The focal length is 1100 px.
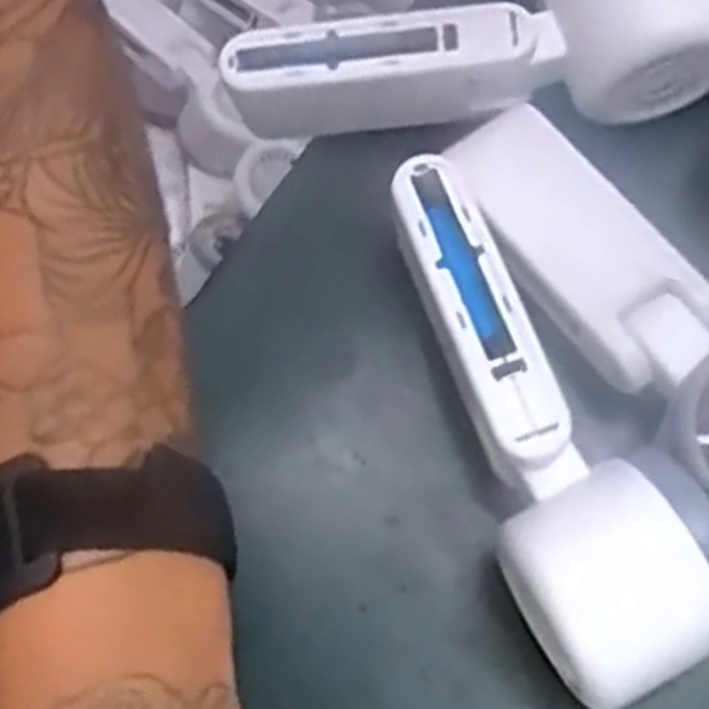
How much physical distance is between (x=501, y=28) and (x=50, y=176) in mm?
149

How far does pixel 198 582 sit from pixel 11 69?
15.4 centimetres

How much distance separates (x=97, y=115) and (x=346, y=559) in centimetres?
15.5

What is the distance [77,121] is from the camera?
0.314 metres

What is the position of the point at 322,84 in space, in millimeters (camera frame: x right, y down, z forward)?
(-10, -87, 351)

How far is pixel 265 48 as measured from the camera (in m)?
0.356

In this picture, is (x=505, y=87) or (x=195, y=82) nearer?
(x=505, y=87)

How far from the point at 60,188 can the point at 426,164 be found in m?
0.111

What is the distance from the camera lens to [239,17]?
68.3 centimetres

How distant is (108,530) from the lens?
0.268 metres

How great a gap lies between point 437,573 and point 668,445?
8.4cm

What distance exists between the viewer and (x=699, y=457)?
0.982 feet

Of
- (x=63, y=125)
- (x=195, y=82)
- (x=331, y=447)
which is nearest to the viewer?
(x=63, y=125)

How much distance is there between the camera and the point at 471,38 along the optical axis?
35.0 cm

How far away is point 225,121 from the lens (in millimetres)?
692

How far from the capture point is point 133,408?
11.36 inches

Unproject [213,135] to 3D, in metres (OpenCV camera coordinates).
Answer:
(-0.090, -0.141, 0.702)

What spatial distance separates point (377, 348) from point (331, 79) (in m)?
0.088

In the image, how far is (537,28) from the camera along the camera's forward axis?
13.81 inches

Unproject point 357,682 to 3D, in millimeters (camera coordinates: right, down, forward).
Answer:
(1, 98, 334)

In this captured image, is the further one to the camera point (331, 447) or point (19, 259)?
point (331, 447)

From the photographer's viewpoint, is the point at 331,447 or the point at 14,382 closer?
the point at 14,382

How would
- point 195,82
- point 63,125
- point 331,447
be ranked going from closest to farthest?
point 63,125 < point 331,447 < point 195,82
